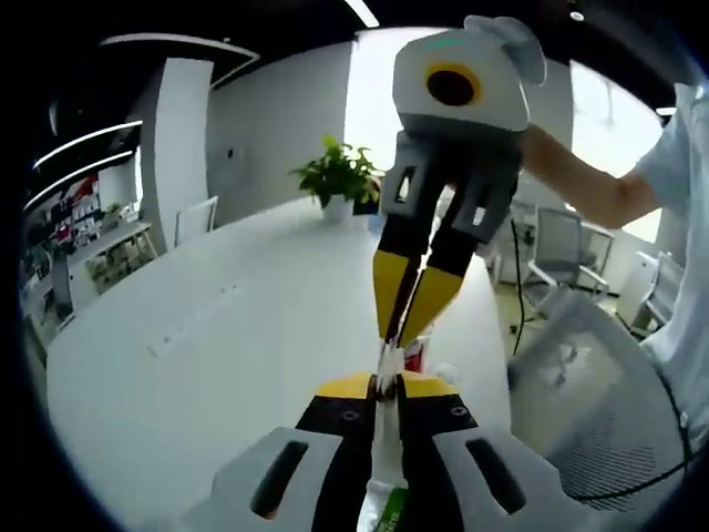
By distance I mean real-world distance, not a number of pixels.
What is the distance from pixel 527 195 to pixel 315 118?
7.590 feet

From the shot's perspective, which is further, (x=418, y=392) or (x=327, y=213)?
(x=327, y=213)

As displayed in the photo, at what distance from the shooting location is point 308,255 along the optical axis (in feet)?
2.219

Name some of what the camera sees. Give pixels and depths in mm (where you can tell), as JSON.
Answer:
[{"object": "small red-labelled bottle", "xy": [419, 355], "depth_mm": 181}, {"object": "thin white packet", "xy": [384, 443]}, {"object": "white table", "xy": [221, 333], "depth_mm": 354}, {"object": "potted plant", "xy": [342, 176], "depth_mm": 907}]

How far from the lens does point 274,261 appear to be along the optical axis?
637 mm

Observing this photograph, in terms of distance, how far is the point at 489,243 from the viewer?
4.30 inches

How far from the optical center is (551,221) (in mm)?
1134

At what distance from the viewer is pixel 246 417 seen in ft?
0.733

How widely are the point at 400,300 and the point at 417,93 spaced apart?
0.374ft

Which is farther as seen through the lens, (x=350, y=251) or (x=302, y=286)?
(x=350, y=251)

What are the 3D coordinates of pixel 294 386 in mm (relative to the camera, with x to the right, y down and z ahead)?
(-114, 156, 281)

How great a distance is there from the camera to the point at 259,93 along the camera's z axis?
1.919 meters

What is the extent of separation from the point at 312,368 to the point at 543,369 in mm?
337

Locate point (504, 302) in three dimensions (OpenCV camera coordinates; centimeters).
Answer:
(105.2, 24.3, 172.1)

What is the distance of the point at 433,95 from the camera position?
94 millimetres

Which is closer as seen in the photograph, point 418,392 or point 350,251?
point 418,392

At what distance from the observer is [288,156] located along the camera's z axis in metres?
2.239

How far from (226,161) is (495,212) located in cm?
324.1
